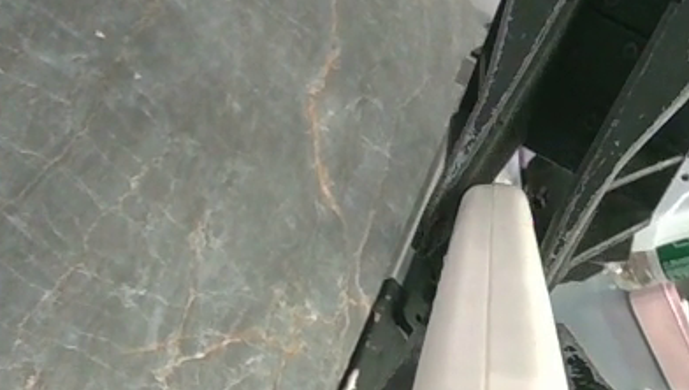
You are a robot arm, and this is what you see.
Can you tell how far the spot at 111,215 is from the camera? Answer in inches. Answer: 14.3 inches or so.
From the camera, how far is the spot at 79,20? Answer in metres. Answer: It's about 0.380 metres away.
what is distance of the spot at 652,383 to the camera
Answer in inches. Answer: Looks like 34.4 inches.
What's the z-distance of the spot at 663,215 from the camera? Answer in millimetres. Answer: 458 millimetres.
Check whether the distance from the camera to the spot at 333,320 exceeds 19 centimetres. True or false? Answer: true
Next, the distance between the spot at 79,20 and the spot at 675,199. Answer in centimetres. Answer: I get 34.5 centimetres.
